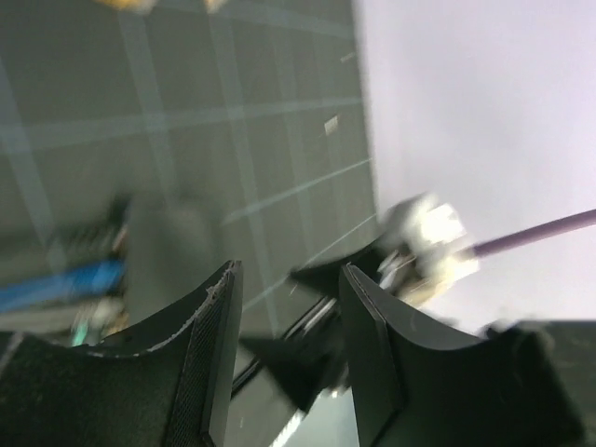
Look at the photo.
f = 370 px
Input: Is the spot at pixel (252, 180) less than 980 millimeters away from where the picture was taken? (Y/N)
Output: Y
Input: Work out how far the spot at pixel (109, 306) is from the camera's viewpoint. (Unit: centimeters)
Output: 27.7 centimeters
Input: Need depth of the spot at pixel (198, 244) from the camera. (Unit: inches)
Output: 13.1 inches
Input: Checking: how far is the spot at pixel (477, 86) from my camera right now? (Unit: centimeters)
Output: 60.7 centimeters
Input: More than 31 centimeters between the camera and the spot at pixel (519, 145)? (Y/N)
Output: Y
